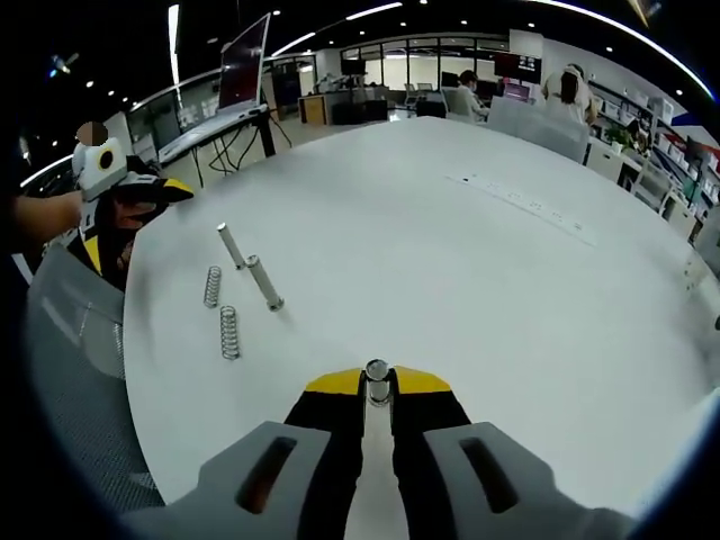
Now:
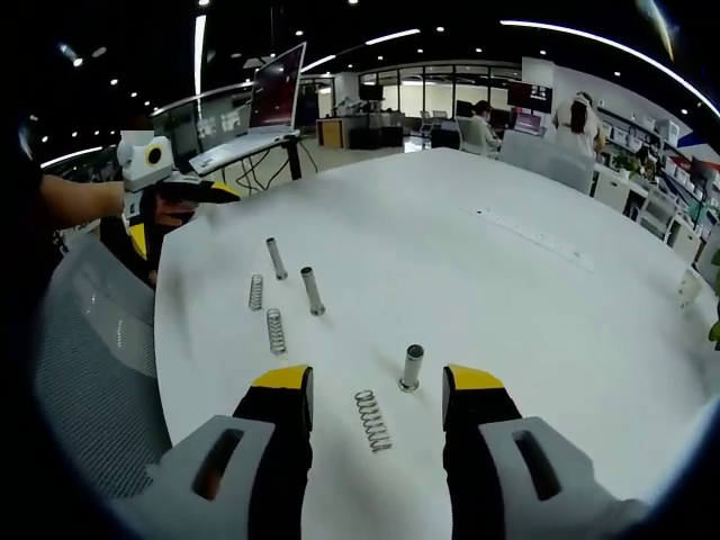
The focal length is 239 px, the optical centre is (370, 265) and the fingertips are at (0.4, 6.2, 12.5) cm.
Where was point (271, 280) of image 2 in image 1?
[230, 272]
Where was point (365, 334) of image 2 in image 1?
[329, 331]
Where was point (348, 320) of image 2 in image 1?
[309, 314]
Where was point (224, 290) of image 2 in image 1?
[184, 286]
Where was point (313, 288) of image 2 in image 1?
[265, 281]
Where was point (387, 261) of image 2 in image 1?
[360, 239]
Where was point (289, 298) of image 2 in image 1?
[247, 292]
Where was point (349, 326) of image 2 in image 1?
[310, 322]
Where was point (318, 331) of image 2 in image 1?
[277, 328]
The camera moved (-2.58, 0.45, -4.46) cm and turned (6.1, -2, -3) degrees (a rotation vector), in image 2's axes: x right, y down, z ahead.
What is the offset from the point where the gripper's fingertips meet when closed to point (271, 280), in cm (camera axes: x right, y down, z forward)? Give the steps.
In image 1: (230, 272)
Lens distortion: too large to triangulate
Depth ≈ 29.7 cm
Right of the camera ≈ -13.0 cm
Down from the camera ≈ 2.0 cm
From the fingertips = (right, down, depth) - fingertips = (-13.0, 2.0, 29.7) - (0.4, 6.2, 12.5) = (-13.4, -4.2, 17.2) cm
Is that point where the fingertips would close? no
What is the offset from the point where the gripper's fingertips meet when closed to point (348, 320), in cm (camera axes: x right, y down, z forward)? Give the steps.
In image 1: (309, 314)
Lens distortion: small
Without the rotation = (309, 314) rotated by (-6.1, 2, 3) degrees = (313, 338)
Parallax in x = 313 - 348 = -35 px
Pixels from centre = 313 - 370 = -57 px
Depth = (focal length * move right - pixels from centre * move ahead) / parallax = (239 * (-2.58) - (-57) * (-4.46)) / (-35) = (-616.62 - 254.22) / (-35) = -870.84 / (-35) = 24.9 cm
Right of the camera = (x - centre x) * depth / focal length = (348 - 370) * 24.9 / 239 = -2.3 cm
Down from the camera = (y - centre y) * depth / focal length = (320 - 265) * 24.9 / 239 = 5.7 cm
From the fingertips = (right, down, depth) - fingertips = (-2.3, 5.7, 24.9) - (0.4, 6.2, 12.5) = (-2.7, -0.5, 12.4) cm
Is that point where the fingertips would close? no
